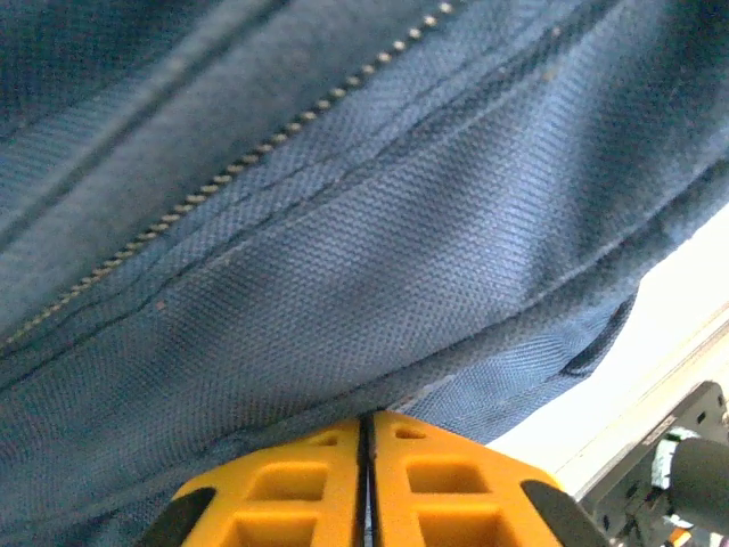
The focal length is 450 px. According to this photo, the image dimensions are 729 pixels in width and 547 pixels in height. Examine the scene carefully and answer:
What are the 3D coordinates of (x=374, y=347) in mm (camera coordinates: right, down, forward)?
(2, 13, 74)

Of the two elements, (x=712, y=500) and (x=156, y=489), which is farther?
(x=712, y=500)

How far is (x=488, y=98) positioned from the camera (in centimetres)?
6.1

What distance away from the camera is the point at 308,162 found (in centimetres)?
6.1

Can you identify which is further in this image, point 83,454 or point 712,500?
point 712,500

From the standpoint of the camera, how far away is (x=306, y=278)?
0.220 ft

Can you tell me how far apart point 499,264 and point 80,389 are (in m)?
0.073

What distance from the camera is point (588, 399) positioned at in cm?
31.4

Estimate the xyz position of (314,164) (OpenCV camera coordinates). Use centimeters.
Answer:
(-0.6, -1.5, 6.1)

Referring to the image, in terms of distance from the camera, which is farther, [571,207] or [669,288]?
[669,288]

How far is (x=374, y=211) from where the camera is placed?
6.5 cm

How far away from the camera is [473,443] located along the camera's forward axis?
74mm

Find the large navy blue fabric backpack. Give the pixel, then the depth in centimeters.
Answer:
(342, 228), 6.5 centimeters

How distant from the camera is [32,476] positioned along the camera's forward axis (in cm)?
8.4

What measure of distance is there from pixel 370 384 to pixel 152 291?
1.56 inches

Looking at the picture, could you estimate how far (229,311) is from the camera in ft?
0.225

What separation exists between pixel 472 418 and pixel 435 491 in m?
0.044

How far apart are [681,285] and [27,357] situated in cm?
46.0
